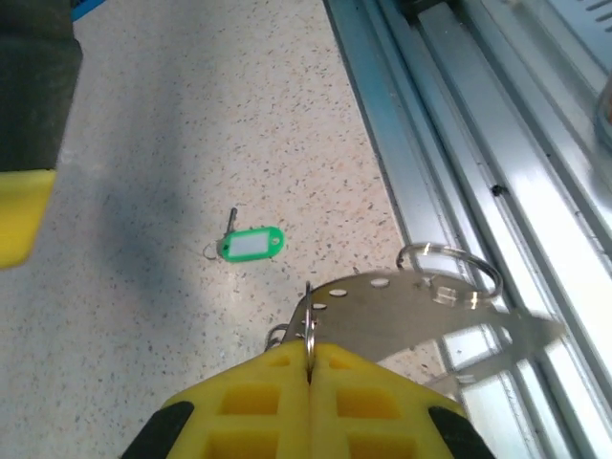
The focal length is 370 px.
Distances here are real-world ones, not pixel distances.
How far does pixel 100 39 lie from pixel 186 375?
1.599ft

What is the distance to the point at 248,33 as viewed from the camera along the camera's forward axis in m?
0.364

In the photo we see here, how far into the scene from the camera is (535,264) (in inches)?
7.28

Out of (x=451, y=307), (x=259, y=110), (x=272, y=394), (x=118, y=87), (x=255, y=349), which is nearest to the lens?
(x=272, y=394)

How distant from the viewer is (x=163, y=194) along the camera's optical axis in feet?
1.058

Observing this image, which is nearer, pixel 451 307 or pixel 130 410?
pixel 451 307

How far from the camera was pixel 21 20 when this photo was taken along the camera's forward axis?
91 millimetres

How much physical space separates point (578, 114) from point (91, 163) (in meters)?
0.423

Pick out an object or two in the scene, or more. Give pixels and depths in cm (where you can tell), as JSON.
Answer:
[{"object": "metal rail", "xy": [459, 143], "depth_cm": 22.8}, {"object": "keyring", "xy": [421, 312]}, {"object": "green key", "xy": [251, 244], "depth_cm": 26.0}]

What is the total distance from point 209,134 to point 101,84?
0.747 ft

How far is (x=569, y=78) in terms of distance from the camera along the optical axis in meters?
0.213

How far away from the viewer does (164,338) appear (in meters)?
0.261

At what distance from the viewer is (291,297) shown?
0.233 m

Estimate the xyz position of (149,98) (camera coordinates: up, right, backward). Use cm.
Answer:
(13.8, -16.6, -39.3)

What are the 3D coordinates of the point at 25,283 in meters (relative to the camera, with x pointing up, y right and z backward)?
(-0.053, -0.272, -0.357)

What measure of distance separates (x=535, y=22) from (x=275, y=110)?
0.619ft

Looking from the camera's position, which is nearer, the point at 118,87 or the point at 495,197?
the point at 495,197

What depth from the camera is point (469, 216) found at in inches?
8.27
